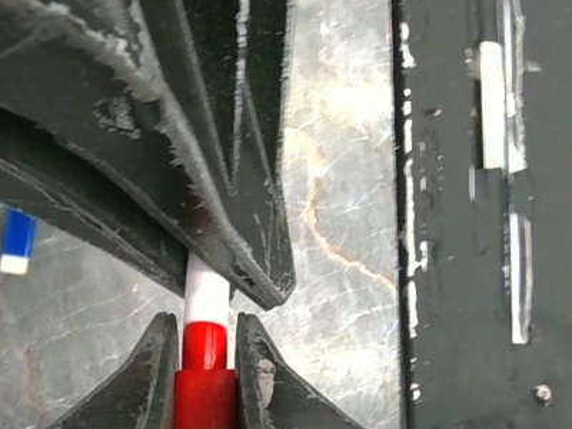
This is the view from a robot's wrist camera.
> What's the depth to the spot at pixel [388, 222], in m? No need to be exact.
0.34 meters
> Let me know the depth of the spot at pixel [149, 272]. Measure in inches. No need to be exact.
5 inches
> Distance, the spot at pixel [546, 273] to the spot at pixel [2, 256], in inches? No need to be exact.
11 inches
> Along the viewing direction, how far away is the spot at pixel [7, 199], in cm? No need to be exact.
10 centimeters
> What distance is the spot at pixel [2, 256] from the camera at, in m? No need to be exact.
0.26 meters
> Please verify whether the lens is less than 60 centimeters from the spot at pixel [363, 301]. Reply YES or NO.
YES
